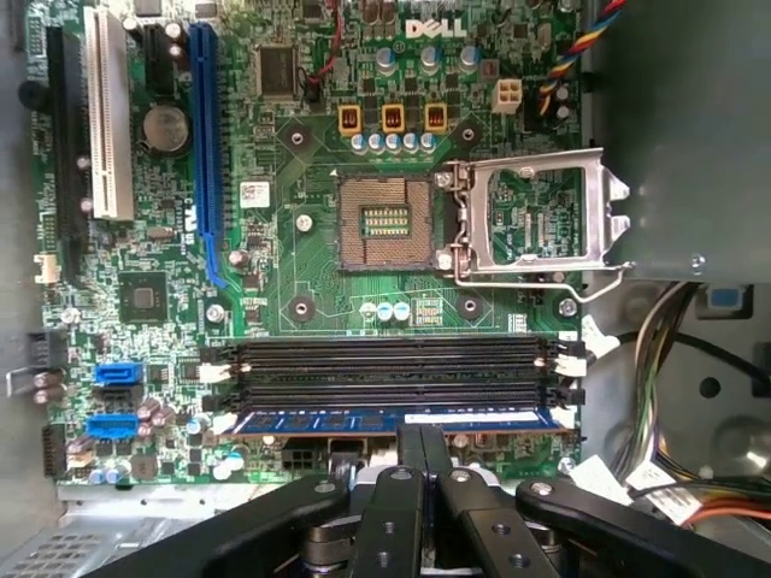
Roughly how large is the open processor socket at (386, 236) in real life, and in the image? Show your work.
Real size ~ 4.0 cm
Edges: (386, 178), (386, 270)
Size in the image = 270 - 178 = 92 px
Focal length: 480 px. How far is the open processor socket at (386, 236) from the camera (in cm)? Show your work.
Distance from the camera = focal length * real size / size in the image = 480 * 4.0 / 92 = 20.9 cm
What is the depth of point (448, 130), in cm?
20.8
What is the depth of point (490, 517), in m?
0.09
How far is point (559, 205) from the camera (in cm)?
20.9
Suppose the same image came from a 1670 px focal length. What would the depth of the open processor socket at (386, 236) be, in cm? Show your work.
Distance from the camera = focal length * real size / size in the image = 1670 * 4.0 / 92 = 72.6 cm
